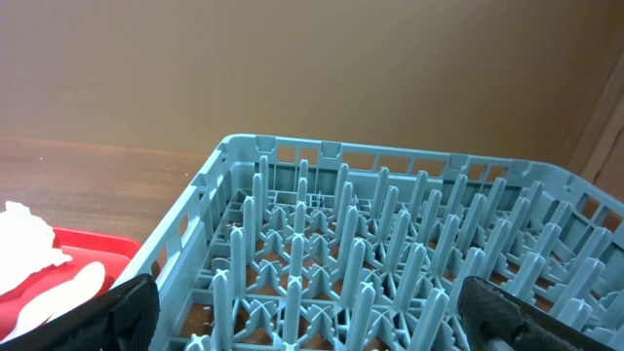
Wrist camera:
Prompt: Is the surface at (24, 181) less than 240 millimetres out from the lens? Yes or no?
Response: no

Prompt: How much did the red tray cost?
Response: The photo can't show what the red tray cost.

Prompt: Give the depth of the surface at (458, 61) relative to the camera. (in millimeters)
Response: 530 millimetres

Prompt: Compute the depth of the grey rack seen at (390, 245) in camera coordinates. (in millimeters)
Response: 345 millimetres

Prompt: Is the surface at (279, 115) nearer the camera than the surface at (549, 193) is? Yes or no?
Response: no

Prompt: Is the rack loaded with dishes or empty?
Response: The rack looks empty, with no dishes between its pegs.

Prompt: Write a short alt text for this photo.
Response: A pale blue plastic dish rack with rows of upright pegs sits on a wooden surface beside a red tray holding white objects.

